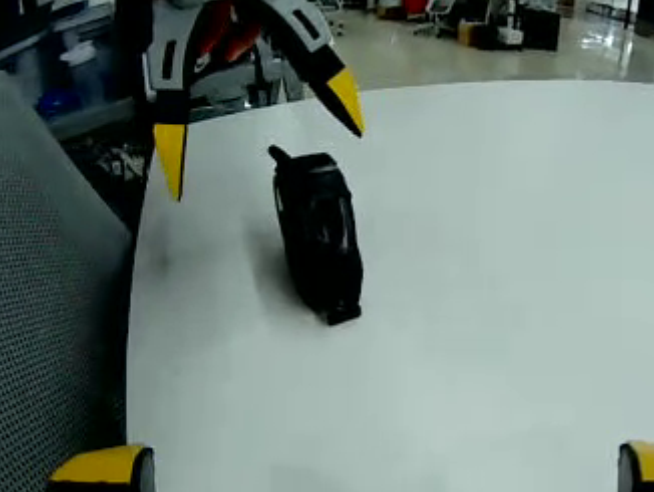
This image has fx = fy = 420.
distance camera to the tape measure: 10.2 inches
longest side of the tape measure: 4.4 inches
